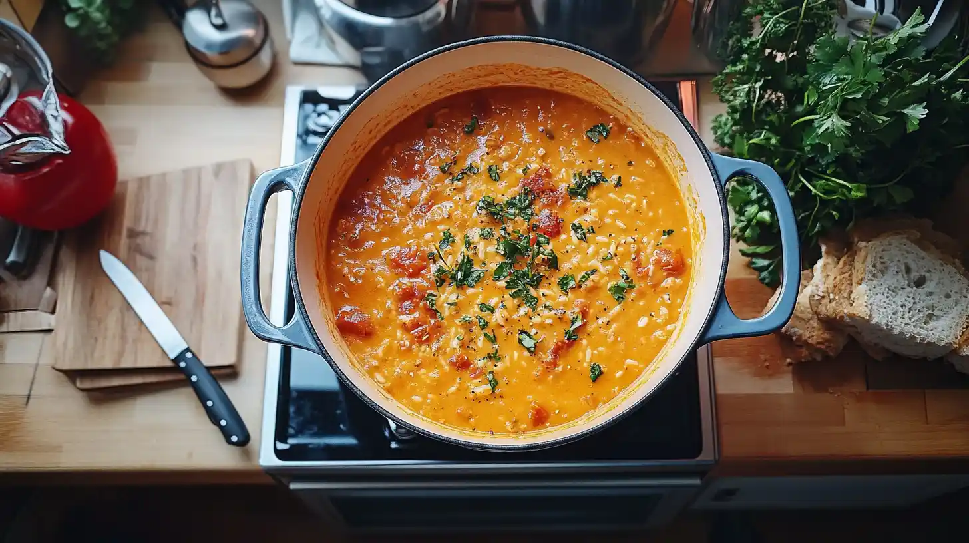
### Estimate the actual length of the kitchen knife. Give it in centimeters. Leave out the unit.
22.5

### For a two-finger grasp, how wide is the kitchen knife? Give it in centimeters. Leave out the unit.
2.2

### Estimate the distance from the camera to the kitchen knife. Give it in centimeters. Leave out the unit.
99.1

